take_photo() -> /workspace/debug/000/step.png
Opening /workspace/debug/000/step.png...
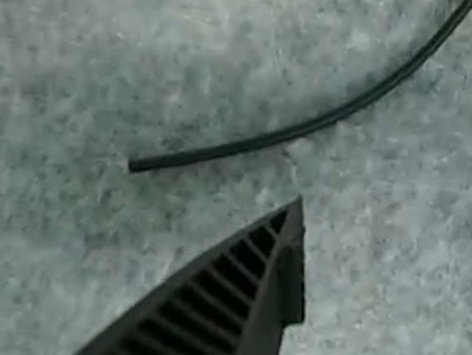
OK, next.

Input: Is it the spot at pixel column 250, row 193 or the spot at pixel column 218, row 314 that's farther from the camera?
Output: the spot at pixel column 250, row 193
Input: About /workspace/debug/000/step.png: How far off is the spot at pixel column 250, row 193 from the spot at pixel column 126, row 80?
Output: 46 millimetres
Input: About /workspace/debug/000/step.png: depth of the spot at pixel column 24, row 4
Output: 222 millimetres
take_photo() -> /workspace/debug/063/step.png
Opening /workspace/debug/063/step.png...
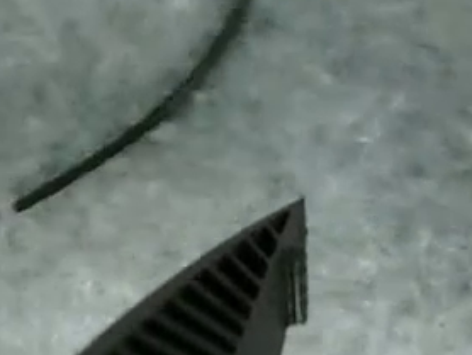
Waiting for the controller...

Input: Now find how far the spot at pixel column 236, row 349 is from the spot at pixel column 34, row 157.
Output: 121 millimetres
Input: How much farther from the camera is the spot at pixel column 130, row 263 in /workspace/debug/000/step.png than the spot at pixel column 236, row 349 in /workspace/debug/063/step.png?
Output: 96 millimetres
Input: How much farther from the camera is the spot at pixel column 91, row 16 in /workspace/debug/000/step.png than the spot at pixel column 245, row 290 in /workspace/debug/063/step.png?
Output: 99 millimetres
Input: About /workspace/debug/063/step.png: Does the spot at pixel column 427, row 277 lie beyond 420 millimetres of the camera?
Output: no
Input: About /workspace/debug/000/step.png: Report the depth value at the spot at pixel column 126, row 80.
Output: 212 millimetres
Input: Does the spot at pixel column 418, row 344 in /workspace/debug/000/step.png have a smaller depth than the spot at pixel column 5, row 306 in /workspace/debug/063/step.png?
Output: yes
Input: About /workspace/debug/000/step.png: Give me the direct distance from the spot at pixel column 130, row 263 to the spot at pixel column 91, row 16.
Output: 70 millimetres
